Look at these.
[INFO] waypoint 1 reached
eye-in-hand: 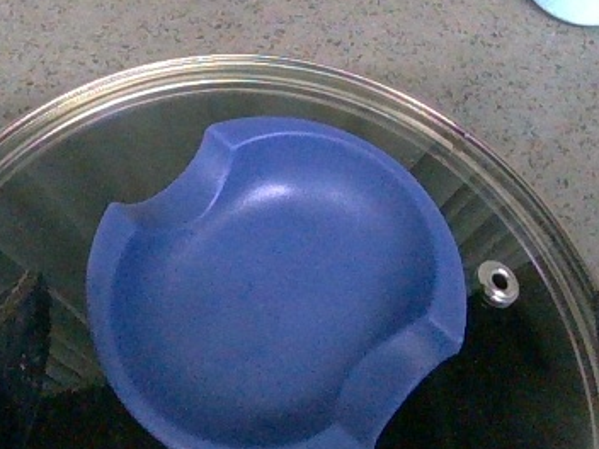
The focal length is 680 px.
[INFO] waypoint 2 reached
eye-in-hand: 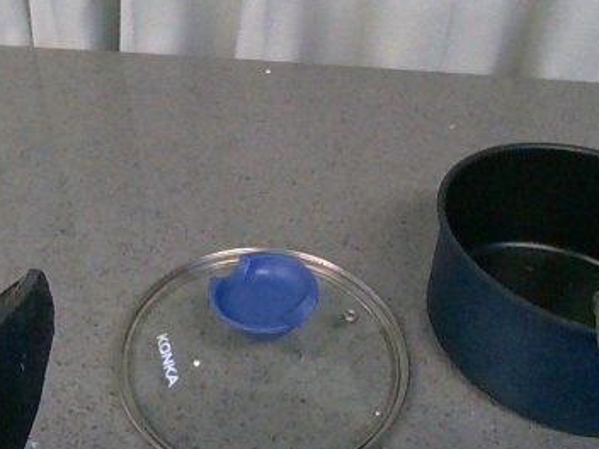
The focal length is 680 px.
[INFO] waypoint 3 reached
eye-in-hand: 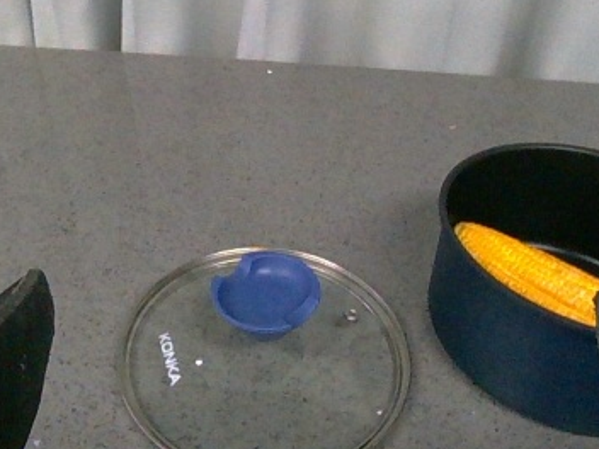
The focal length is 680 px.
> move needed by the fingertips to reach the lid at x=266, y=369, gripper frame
left by 0.2 centimeters; down by 23.2 centimeters; forward by 19.9 centimeters
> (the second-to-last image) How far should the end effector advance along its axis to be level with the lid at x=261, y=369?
approx. 19.7 centimeters
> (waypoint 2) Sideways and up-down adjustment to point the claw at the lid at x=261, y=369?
left by 0.5 centimeters; down by 23.1 centimeters
